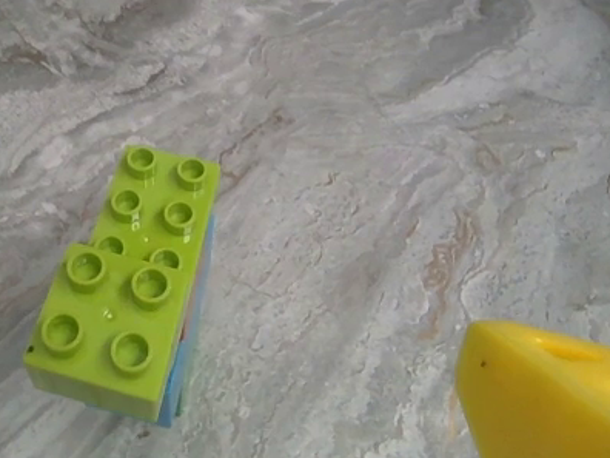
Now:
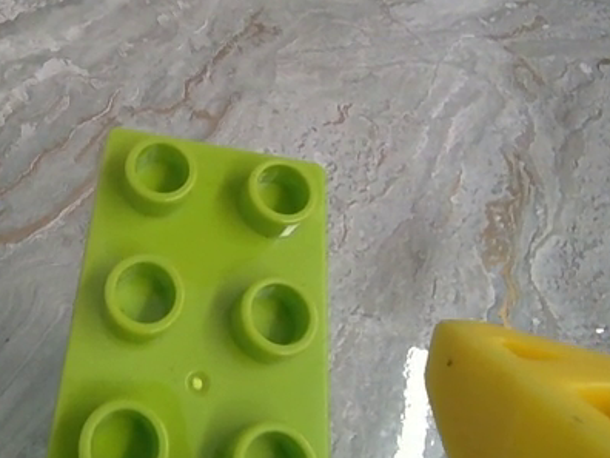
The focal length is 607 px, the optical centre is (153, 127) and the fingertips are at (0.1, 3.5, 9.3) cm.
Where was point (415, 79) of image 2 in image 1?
[392, 157]
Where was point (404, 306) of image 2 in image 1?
[356, 306]
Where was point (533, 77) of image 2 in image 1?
[492, 159]
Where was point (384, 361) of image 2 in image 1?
[335, 339]
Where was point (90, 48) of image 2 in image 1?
[158, 129]
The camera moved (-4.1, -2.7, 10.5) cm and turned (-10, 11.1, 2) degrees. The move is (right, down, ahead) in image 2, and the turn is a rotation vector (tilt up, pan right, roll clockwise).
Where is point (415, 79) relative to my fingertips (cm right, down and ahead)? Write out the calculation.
Match in image 1: (392, 157)
Lens distortion: small
Without the rotation = (392, 157) rotated by (10, -11.1, -2) degrees = (264, 46)
Parallax in x = 264 - 415 = -151 px
Pixels from centre = 264 - 153 = 111 px
Depth = (focal length × move right - pixels from centre × move ahead) / parallax = (607 × (-4.1) - 111 × 10.5) / (-151) = (-2488.7 - 1165.5) / (-151) = -3654.2 / (-151) = 24.2 cm
Right of the camera = (x - centre x) × depth / focal length = (415 - 153) × 24.2 / 607 = 10.4 cm
Down from the camera = (y - centre y) × depth / focal length = (79 - 127) × 24.2 / 607 = -1.9 cm
Offset = (right, down, depth) - fingertips = (10.4, -1.9, 24.2) - (0.1, 3.5, 9.3) = (10.3, -5.4, 14.9) cm
Between the fingers? no
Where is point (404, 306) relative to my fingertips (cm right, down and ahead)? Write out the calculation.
Match in image 1: (356, 306)
Lens distortion: small
Without the rotation = (356, 306) rotated by (10, -11.1, -2) degrees = (231, 185)
Parallax in x = 231 - 404 = -173 px
Pixels from centre = 231 - 153 = 78 px
Depth = (focal length × move right - pixels from centre × move ahead) / parallax = (607 × (-4.1) - 78 × 10.5) / (-173) = (-2488.7 - 819) / (-173) = -3307.7 / (-173) = 19.1 cm
Right of the camera = (x - centre x) × depth / focal length = (404 - 153) × 19.1 / 607 = 7.9 cm
Down from the camera = (y - centre y) × depth / focal length = (306 - 127) × 19.1 / 607 = 5.6 cm
Offset = (right, down, depth) - fingertips = (7.9, 5.6, 19.1) - (0.1, 3.5, 9.3) = (7.8, 2.1, 9.8) cm
Between the fingers? no
